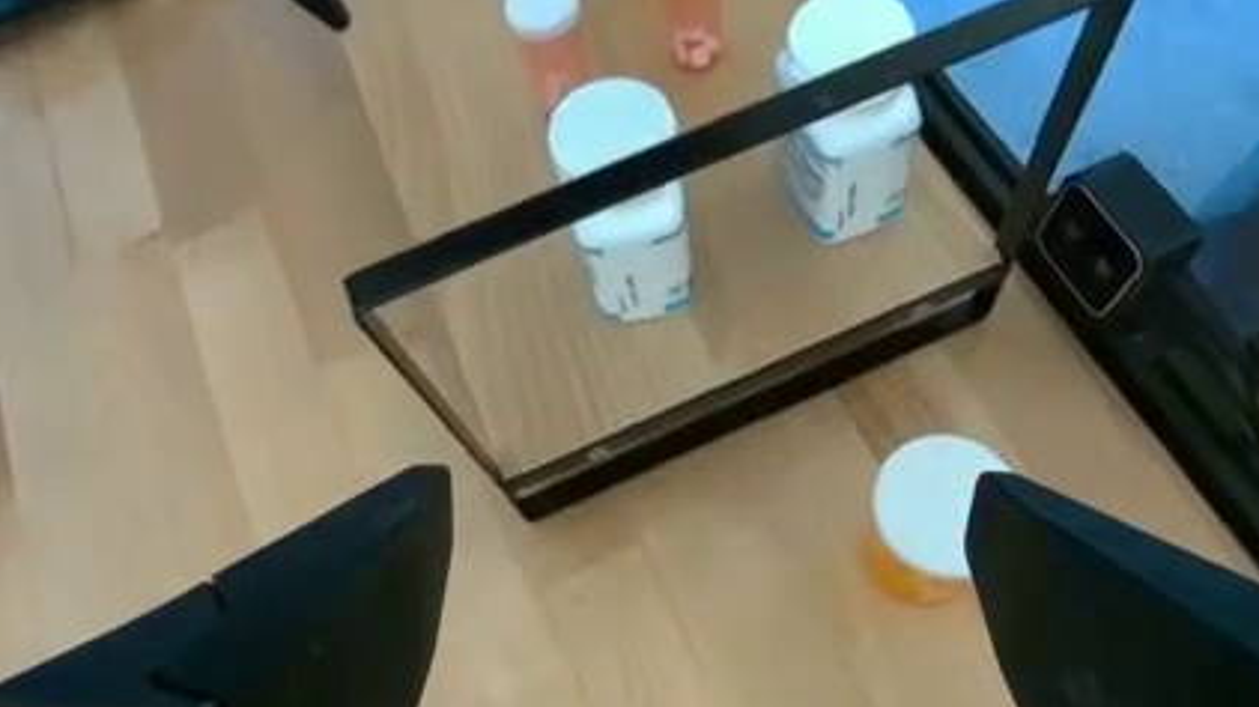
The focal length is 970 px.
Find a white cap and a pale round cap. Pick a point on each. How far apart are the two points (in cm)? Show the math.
White cap: pixel (541, 1), depth: about 35.0 cm
Pale round cap: pixel (932, 466), depth: about 30.0 cm
Difference across the image: about 20.6 cm
Depth difference = 35.0 - 30.0 = 5.0 cm
Total distance = sqrt(difference across the image^2 + depth difference^2) = sqrt(20.6^2 + 5.0^2) = 21.2 cm
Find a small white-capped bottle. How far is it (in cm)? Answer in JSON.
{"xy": [613, 117], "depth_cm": 29.6}
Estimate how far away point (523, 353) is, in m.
0.360
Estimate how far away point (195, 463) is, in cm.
41.0
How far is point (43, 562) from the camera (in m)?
0.400
